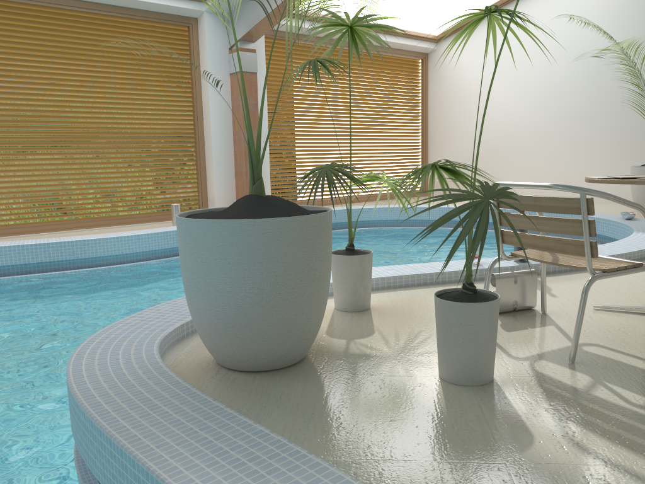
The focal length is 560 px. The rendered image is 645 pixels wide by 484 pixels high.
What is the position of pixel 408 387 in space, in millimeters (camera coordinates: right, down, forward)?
(324, 547, 2103)

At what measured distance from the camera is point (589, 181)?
9.46 ft

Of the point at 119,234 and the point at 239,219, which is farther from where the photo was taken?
the point at 119,234

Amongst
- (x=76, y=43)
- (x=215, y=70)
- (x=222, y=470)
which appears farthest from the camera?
(x=215, y=70)

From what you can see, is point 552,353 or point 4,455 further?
point 552,353

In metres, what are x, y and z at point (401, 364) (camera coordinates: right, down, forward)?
(0.33, 0.51, 2.34)

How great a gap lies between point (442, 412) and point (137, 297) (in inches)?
136

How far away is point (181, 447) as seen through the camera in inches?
60.8

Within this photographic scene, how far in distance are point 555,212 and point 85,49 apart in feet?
23.6

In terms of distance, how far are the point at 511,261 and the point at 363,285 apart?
1.50 m

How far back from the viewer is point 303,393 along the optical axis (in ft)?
6.80

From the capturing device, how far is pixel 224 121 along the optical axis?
8.59 metres

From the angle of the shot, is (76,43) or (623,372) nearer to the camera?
(623,372)

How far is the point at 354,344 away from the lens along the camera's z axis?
2.60 m

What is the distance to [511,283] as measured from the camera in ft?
9.93

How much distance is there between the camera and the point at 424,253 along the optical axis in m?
6.50

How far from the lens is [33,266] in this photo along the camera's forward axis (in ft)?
19.4

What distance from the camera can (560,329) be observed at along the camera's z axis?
2737mm

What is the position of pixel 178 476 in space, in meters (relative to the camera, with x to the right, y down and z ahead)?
(-0.36, 0.59, 1.40)

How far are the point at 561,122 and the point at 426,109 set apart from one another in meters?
3.00

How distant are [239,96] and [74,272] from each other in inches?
151

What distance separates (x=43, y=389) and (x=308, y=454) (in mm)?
1932

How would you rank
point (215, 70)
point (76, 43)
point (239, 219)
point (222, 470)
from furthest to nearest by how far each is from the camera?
1. point (215, 70)
2. point (76, 43)
3. point (239, 219)
4. point (222, 470)
